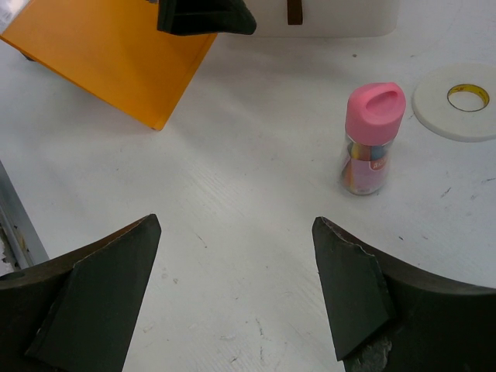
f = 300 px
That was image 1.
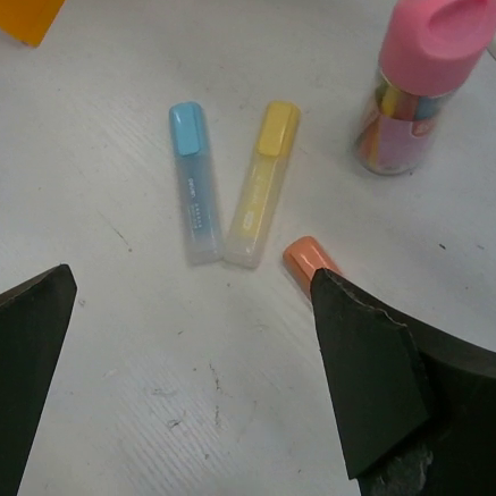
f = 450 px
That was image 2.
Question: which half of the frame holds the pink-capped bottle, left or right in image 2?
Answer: right

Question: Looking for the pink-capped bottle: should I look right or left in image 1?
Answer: right

